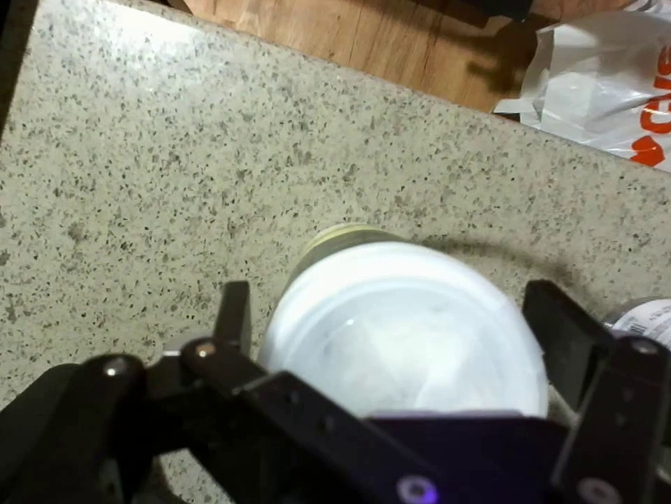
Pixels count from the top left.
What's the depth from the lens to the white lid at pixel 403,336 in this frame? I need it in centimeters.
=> 14.5 cm
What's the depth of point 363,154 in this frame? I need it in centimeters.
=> 34.9 cm
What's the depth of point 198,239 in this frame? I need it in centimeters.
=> 34.9 cm
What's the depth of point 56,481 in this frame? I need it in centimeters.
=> 7.6 cm
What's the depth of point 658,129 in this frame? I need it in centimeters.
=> 98.3 cm
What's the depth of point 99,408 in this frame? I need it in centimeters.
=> 9.3 cm
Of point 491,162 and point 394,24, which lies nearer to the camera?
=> point 491,162
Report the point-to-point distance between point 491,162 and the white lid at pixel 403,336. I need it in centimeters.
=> 24.0 cm
